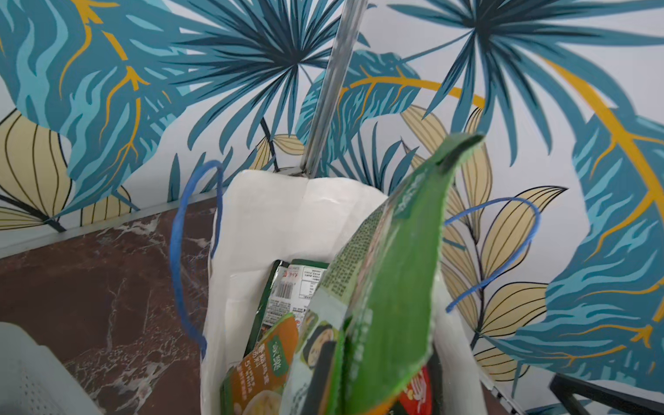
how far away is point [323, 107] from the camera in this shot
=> Its depth is about 722 mm.
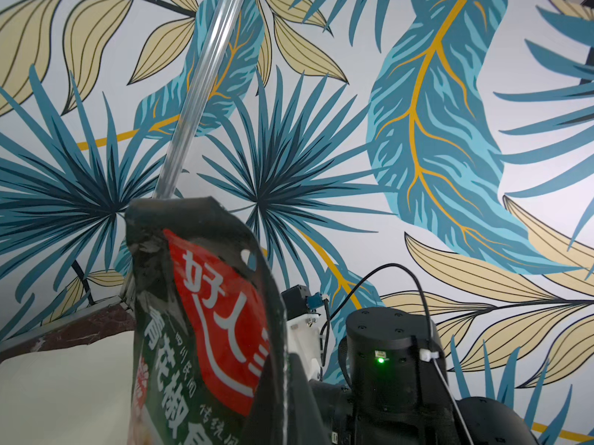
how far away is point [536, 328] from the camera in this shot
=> Its depth is about 433 mm.
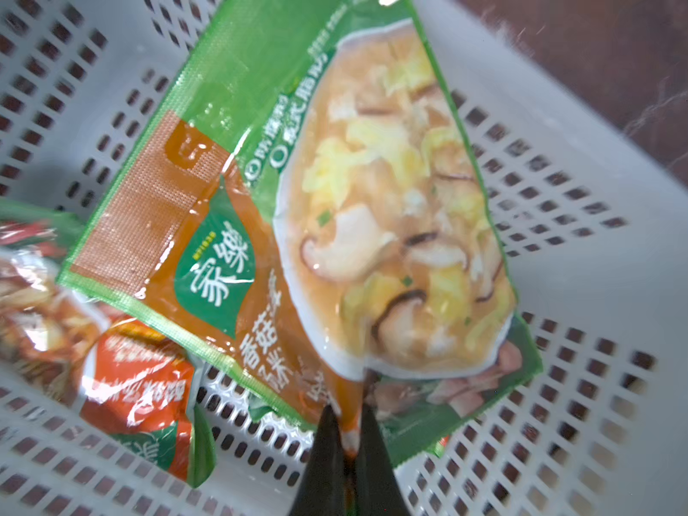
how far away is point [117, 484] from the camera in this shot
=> Its depth is about 155 mm.
